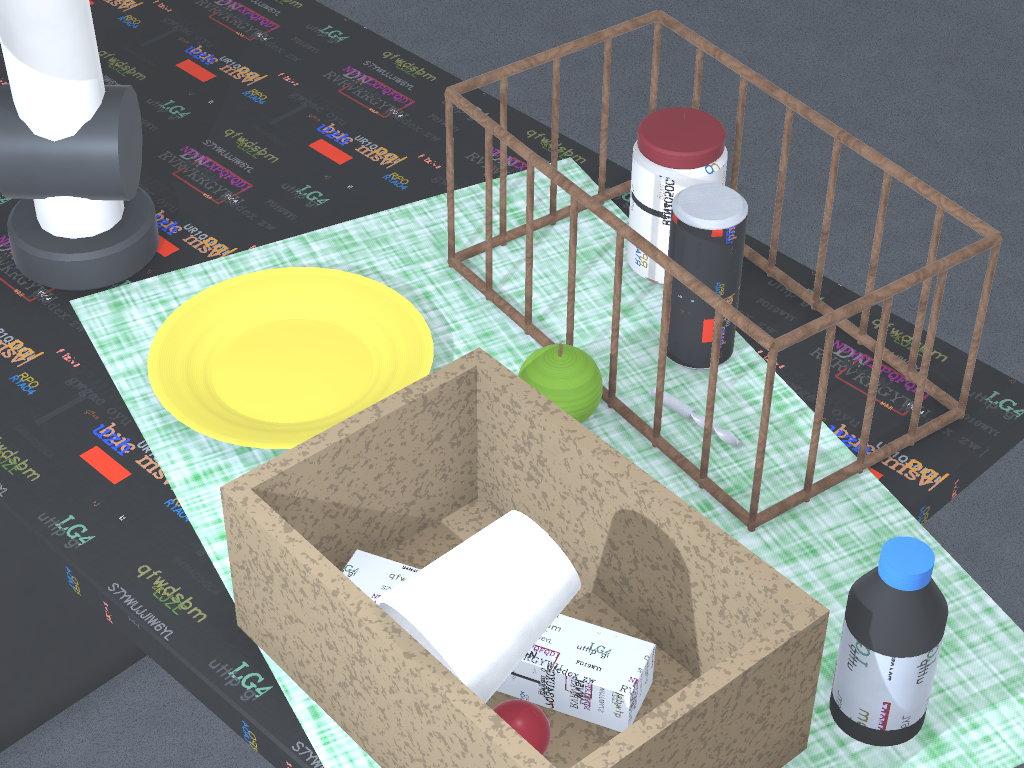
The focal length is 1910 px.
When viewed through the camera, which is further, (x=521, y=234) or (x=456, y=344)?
(x=521, y=234)

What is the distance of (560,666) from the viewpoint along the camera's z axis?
1130mm

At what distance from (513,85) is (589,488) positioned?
237.6cm

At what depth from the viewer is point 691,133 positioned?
1411 mm

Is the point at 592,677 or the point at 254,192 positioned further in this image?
the point at 254,192

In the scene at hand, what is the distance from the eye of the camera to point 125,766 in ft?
7.540

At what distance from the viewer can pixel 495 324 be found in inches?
56.56

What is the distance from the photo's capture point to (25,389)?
4.519 feet

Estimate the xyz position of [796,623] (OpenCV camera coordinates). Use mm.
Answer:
(156, 131, 1049)

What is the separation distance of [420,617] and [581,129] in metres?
2.421

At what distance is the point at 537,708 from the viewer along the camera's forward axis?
110.9cm

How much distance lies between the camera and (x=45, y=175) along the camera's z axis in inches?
55.45

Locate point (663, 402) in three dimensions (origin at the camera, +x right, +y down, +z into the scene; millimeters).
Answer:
(108, 13, 1364)

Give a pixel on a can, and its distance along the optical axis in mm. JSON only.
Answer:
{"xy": [710, 259], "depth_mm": 1327}

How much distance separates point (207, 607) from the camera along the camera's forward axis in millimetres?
1218

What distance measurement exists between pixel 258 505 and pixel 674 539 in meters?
0.244

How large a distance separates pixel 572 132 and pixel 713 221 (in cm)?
207.0

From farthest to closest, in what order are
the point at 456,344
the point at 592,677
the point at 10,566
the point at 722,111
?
1. the point at 722,111
2. the point at 10,566
3. the point at 456,344
4. the point at 592,677
